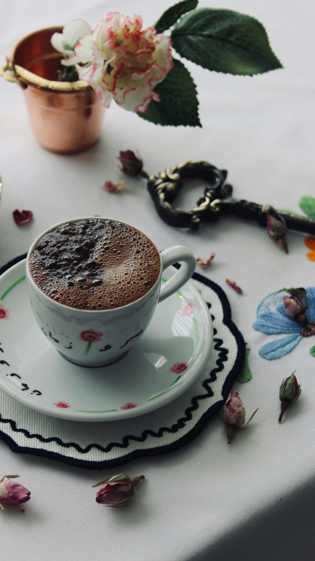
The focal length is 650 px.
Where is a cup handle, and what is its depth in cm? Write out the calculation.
Position in the image: (180, 273)
Edges: (162, 301), (183, 246)
Span in the image = √((183 - 162)² + (301 - 246)²) = 59 px
Physical span ≈ 2.9 cm
Depth = focal length · physical span / span in the image = 650 · 2.9 / 59 = 31.9 cm
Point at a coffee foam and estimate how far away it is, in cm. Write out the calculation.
Position in the image: (95, 265)
Edges: (30, 265), (160, 263)
Span in the image = √((160 - 30)² + (265 - 263)²) = 130 px
Physical span ≈ 6.0 cm
Depth = focal length · physical span / span in the image = 650 · 6.0 / 130 = 30.0 cm
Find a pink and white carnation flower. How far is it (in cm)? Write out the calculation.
Position in the image: (123, 61)
Edges: (85, 35), (157, 83)
Span in the image = √((157 - 85)² + (83 - 35)²) = 87 px
Physical span ≈ 4.7 cm
Depth = focal length · physical span / span in the image = 650 · 4.7 / 87 = 35.1 cm
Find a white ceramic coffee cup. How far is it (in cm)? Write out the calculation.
Position in the image: (104, 324)
Edges: (45, 336), (193, 272)
Span in the image = √((193 - 45)² + (336 - 272)²) = 161 px
Physical span ≈ 7.3 cm
Depth = focal length · physical span / span in the image = 650 · 7.3 / 161 = 29.5 cm
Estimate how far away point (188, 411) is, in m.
0.30
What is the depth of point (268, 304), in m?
0.36
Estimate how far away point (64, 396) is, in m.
0.30
